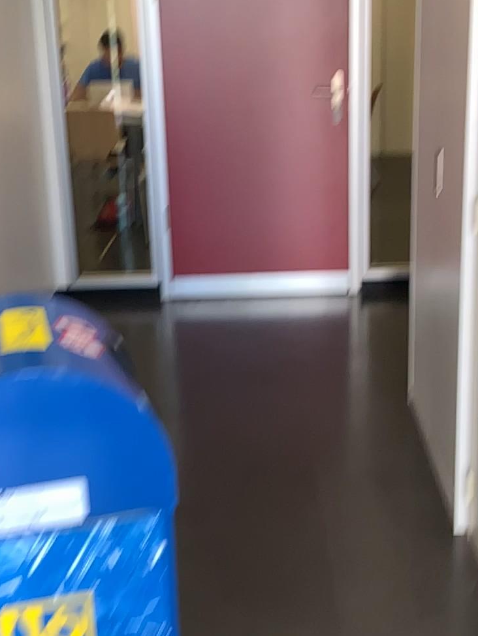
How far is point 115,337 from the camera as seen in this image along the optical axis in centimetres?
485

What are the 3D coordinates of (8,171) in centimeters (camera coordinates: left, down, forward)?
(92, -58, 413)

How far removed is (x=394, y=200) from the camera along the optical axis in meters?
4.39

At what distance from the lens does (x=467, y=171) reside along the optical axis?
2664mm

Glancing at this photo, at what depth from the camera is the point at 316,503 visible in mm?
3323

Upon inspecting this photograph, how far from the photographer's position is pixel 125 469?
142cm

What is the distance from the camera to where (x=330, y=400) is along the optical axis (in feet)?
13.6

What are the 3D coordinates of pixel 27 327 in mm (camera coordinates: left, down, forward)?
(310, 14, 1535)

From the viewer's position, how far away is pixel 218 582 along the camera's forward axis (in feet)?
9.52

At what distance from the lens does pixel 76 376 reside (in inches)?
56.0

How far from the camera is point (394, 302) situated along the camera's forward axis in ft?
13.2
